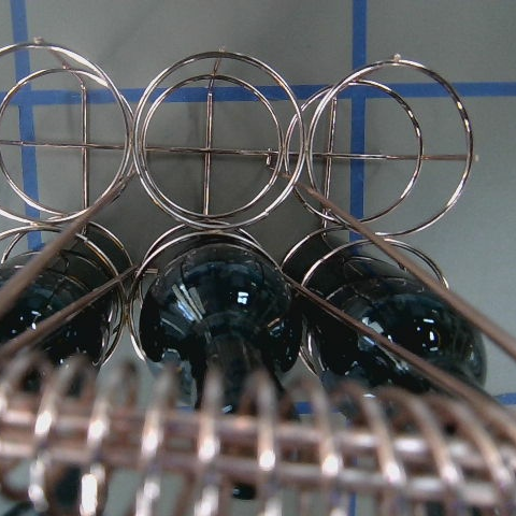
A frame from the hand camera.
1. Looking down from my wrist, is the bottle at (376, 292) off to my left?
no
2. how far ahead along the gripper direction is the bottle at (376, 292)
It's 5.5 centimetres.
